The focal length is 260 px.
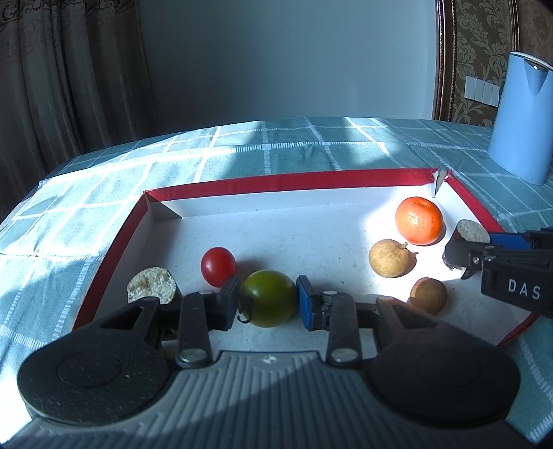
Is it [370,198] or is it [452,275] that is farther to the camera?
[370,198]

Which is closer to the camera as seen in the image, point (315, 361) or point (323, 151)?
point (315, 361)

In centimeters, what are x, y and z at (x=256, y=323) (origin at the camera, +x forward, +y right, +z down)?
(13.5, -0.7, 5.8)

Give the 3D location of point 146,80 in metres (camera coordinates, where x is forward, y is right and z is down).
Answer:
(0.981, -0.579, -0.650)

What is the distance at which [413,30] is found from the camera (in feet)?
2.169

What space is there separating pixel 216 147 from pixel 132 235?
22.8cm

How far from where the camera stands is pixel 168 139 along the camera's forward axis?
0.476 meters

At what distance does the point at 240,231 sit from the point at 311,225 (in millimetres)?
63

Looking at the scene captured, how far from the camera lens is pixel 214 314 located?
96 millimetres

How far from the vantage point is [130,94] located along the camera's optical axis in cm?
93.5

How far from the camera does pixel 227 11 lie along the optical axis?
78.0 cm

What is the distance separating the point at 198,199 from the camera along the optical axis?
24.2 cm

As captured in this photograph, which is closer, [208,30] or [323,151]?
[323,151]

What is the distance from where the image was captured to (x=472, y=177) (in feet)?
0.948

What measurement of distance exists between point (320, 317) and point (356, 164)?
0.887 ft

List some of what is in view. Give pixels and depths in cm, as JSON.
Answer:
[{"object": "red-rimmed white tray", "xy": [297, 183], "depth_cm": 24.0}, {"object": "green tomato", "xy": [270, 302], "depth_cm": 13.1}, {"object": "red cherry tomato", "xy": [218, 266], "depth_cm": 16.5}]

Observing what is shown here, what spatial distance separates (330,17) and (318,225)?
3.075 feet

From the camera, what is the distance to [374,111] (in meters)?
0.921
